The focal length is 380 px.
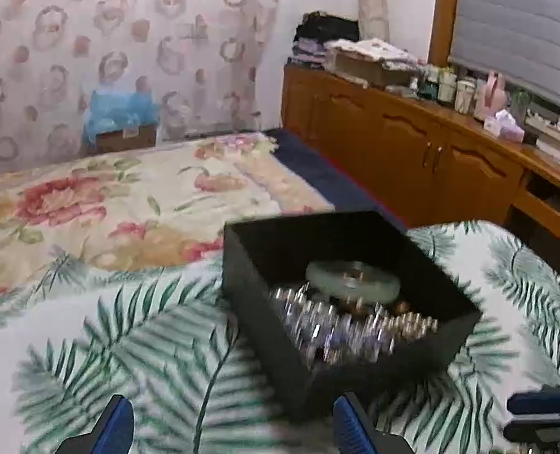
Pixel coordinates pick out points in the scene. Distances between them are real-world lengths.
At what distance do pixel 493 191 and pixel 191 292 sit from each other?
1.320 m

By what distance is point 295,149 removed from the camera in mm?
1392

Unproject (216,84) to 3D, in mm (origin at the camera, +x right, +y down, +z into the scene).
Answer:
(-329, -817, 2019)

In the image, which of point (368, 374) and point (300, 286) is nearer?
point (368, 374)

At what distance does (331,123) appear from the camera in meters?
1.975

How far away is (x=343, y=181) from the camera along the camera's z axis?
1.199m

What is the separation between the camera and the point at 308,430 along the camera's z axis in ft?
0.608

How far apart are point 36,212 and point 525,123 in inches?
74.56

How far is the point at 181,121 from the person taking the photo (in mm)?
2024

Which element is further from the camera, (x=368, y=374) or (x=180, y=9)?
(x=180, y=9)

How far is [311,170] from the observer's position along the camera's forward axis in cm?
126.0

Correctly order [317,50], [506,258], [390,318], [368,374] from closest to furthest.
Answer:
1. [368,374]
2. [390,318]
3. [506,258]
4. [317,50]

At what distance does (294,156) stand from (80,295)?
3.781 ft

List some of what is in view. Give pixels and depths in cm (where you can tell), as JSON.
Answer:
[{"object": "floral bed", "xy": [63, 219], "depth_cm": 86.7}, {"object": "pale green bangle", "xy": [352, 280]}, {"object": "wooden cabinet", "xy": [420, 151], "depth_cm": 152.3}, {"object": "black open box", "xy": [279, 341], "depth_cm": 18.8}]

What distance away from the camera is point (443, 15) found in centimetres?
165.9

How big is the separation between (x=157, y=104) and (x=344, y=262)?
6.241ft

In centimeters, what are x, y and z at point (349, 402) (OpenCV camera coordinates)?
(2.2, 5.1, 10.2)

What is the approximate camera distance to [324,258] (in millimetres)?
295
